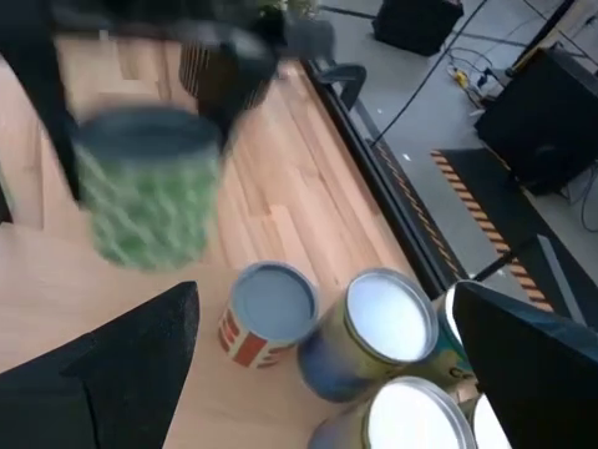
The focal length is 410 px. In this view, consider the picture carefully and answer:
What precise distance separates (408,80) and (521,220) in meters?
1.138

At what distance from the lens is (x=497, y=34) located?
3.516 metres

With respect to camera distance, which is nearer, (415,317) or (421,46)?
(415,317)

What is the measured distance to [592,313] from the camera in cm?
182.9

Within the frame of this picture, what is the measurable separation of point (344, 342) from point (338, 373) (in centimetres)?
3.6

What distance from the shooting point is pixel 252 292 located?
29.4 cm

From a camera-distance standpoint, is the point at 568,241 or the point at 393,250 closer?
the point at 393,250

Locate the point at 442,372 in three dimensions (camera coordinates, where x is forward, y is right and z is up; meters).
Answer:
(0.288, 0.103, -0.106)

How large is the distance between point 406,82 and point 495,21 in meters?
1.837

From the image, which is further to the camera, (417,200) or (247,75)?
(417,200)

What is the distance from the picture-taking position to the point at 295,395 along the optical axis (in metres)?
0.315

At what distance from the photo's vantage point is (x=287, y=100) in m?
0.620

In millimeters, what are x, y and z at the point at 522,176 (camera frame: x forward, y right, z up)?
(2234, 1236, 264)

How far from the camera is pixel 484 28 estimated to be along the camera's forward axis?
3492mm

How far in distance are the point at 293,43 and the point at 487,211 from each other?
2.059 meters

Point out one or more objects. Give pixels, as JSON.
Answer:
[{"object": "green can", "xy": [148, 187]}]

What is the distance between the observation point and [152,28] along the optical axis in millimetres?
188

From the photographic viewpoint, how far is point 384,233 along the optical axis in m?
0.517
